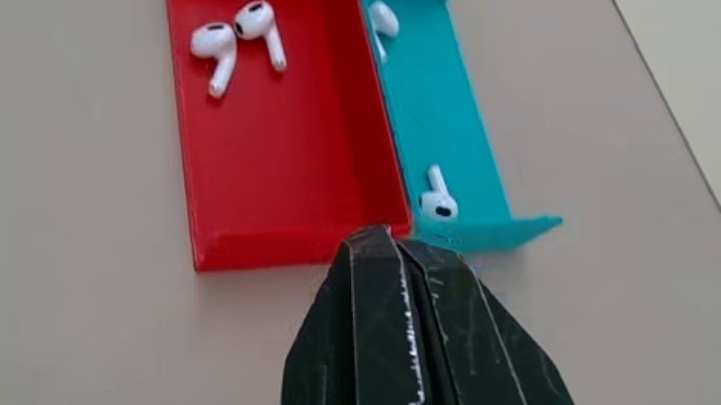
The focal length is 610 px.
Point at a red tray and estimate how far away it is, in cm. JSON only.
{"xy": [289, 160], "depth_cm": 25.1}
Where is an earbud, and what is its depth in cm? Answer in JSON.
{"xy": [255, 22], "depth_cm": 25.6}
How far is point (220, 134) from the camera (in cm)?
24.3
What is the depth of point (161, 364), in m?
0.199
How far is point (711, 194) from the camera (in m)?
0.366
